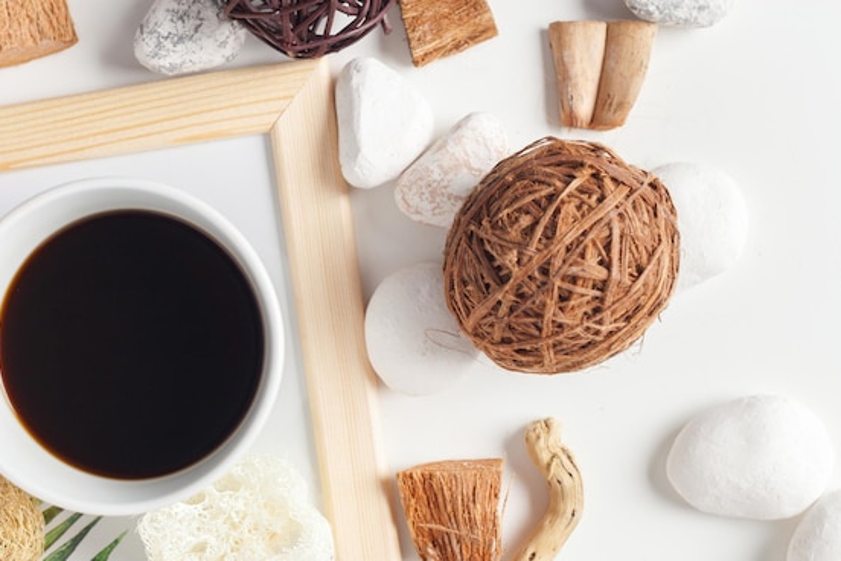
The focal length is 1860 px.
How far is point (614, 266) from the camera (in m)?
0.45
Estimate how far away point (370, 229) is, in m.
0.51
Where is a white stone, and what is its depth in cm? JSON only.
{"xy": [753, 459], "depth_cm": 49.8}
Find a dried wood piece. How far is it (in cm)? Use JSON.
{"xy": [454, 512], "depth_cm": 49.6}
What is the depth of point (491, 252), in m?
0.46
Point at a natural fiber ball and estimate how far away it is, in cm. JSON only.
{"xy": [559, 256], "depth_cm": 44.8}
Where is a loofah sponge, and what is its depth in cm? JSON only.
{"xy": [241, 529], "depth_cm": 48.7}
